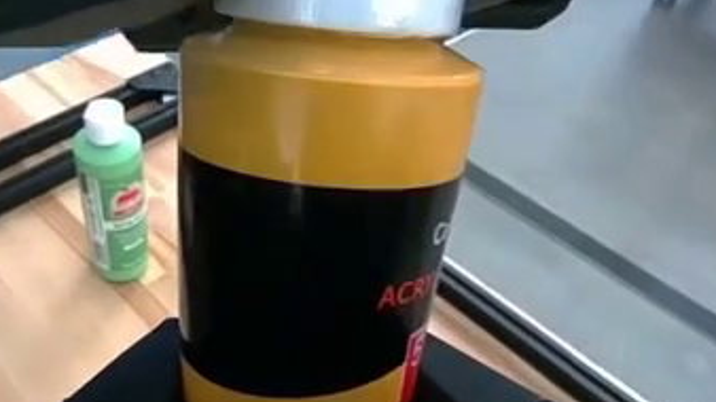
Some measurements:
<question>How far does the mustard bottle at (329, 240) lie from the point of view of this shot?
(a) 7.1 centimetres
(b) 3.3 centimetres</question>
<answer>a</answer>
<question>the point at (558, 212) or the point at (306, 155) nearer to camera
(a) the point at (558, 212)
(b) the point at (306, 155)</question>
<answer>b</answer>
<question>From where this photo was taken, how far away is the point at (416, 75)?
(a) 15.1 centimetres
(b) 6.9 centimetres</question>
<answer>b</answer>
<question>Compute the depth of the point at (238, 68) in camera coordinates.
(a) 6.7 centimetres
(b) 3.3 centimetres</question>
<answer>a</answer>
